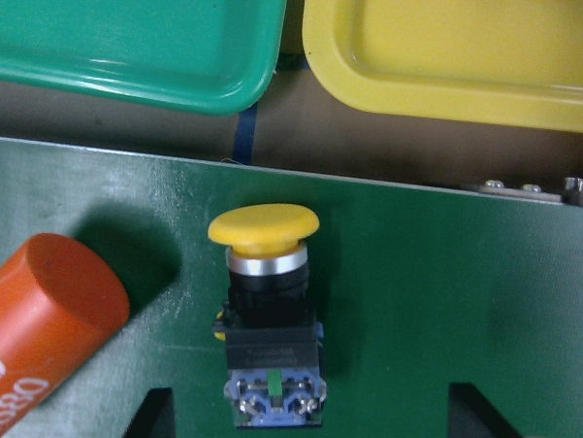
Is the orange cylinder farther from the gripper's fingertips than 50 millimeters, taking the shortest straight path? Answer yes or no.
yes
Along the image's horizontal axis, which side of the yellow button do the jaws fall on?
right
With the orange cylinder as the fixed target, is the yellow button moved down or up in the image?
down
